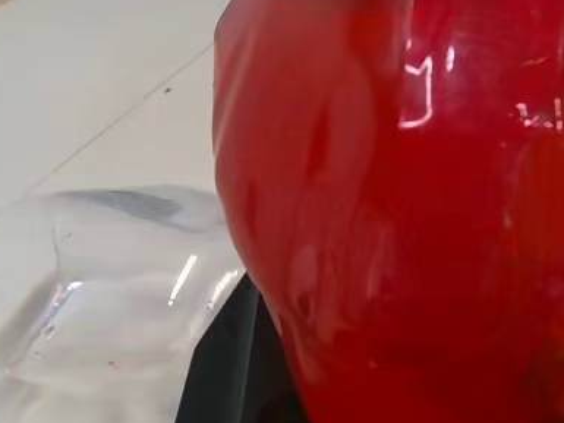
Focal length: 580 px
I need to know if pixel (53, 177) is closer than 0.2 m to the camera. no
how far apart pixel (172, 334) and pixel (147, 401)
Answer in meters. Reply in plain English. I'd say 0.025 m.
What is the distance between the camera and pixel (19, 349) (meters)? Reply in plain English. Estimated at 0.222 m.
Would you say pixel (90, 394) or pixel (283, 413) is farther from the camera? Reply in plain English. Pixel (90, 394).
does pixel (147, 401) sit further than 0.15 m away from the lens yes
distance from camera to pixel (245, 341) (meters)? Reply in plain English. I'd say 0.067 m.
